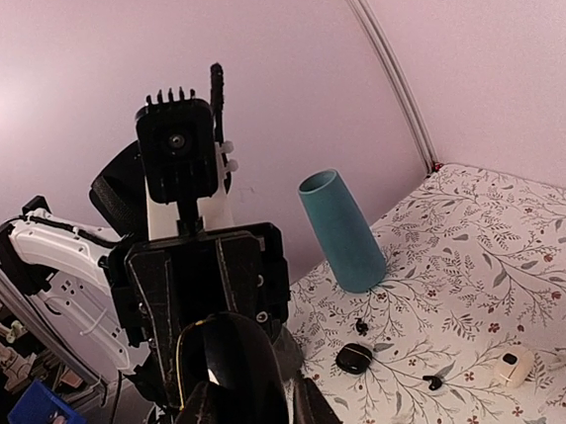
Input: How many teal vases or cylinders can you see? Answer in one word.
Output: One
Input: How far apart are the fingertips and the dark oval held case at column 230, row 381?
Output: 0.5 inches
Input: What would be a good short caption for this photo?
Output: Robot gripper over a floral-patterned surface
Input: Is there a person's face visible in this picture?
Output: No, there is no person's face in view.
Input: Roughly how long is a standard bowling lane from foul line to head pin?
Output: About 18 metres (60 feet)
